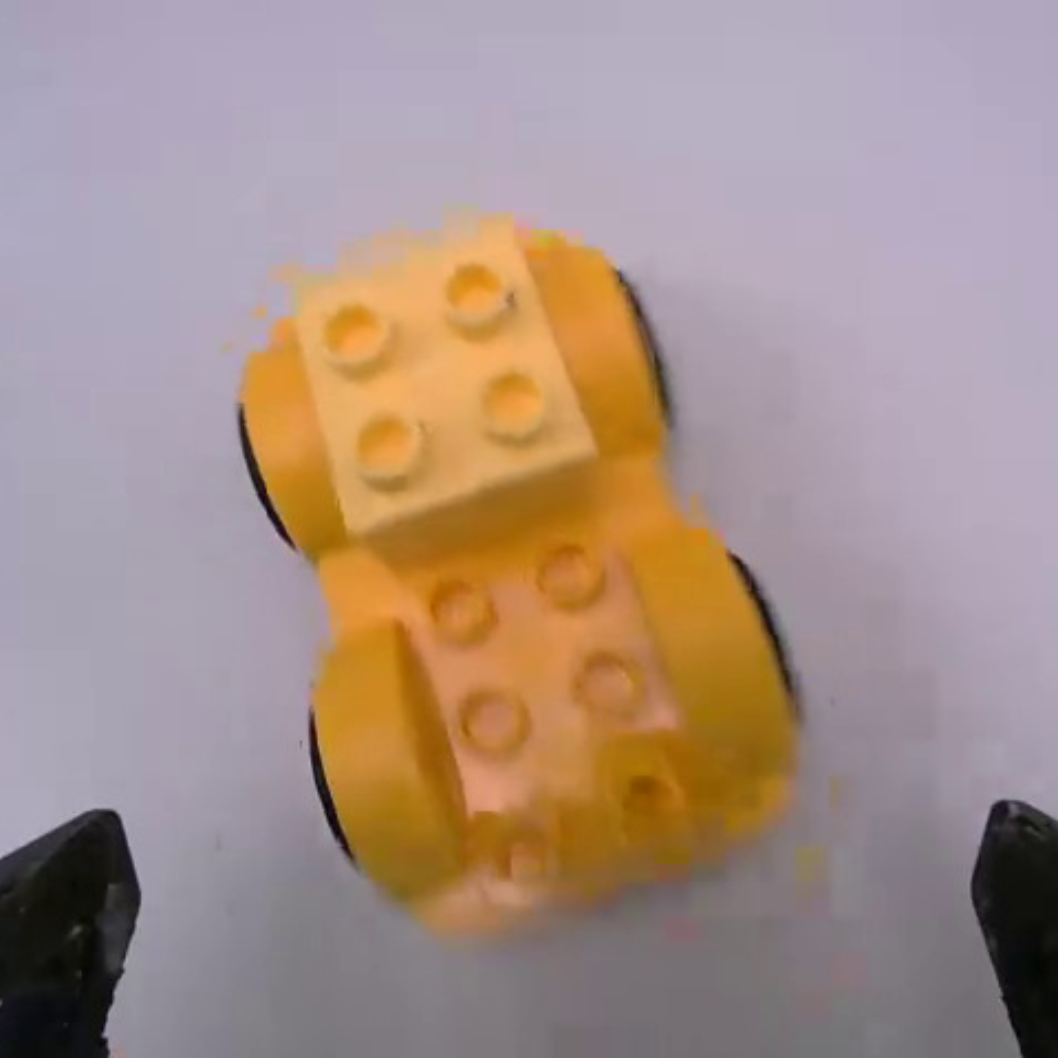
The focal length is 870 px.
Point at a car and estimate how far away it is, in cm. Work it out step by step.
Location: (538, 715)
Endpoints: (412, 241), (604, 897)
Size in pixels = √((604 - 412)² + (897 - 241)²) = 684 px
Real size ≈ 8.7 cm
Distance from the camera = focal length · real size / size in pixels = 870 · 8.7 / 684 = 11.1 cm
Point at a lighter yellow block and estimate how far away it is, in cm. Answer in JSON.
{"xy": [435, 382], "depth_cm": 10.7}
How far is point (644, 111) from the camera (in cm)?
16.4
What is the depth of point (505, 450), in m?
0.103
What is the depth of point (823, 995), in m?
0.116
